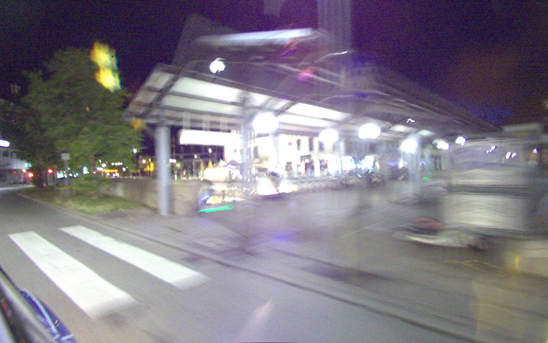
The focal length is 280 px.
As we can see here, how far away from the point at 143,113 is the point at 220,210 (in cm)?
447

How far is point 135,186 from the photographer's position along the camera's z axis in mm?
11634

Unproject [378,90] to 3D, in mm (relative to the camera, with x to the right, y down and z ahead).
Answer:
(1416, -1016, 3706)

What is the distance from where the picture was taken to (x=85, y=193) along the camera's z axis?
15309 millimetres

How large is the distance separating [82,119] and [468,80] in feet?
45.7

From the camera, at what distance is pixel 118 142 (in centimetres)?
1215

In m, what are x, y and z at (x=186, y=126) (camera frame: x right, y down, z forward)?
(-3.16, -1.63, 10.82)

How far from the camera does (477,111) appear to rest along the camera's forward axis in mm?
3935

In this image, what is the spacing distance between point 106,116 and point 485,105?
1309 centimetres

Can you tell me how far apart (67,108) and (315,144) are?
32.2m

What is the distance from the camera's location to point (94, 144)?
40.2 ft

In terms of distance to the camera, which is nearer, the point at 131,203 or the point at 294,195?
the point at 131,203

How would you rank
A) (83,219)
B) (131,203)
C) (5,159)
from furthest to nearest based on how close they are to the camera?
(5,159) > (131,203) > (83,219)

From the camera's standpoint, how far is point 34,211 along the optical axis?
10.3 meters

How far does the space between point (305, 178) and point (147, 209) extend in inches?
327

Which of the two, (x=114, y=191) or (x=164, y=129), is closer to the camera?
(x=164, y=129)

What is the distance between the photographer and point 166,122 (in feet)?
29.9

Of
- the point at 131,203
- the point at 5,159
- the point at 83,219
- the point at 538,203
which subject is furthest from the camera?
the point at 5,159

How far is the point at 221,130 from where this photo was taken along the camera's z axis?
1186 cm

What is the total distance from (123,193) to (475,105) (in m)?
12.9

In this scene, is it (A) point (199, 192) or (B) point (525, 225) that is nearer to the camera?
(B) point (525, 225)

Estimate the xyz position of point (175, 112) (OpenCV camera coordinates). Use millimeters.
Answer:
(-3692, -2203, 11206)

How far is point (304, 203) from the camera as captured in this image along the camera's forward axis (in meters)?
10.5
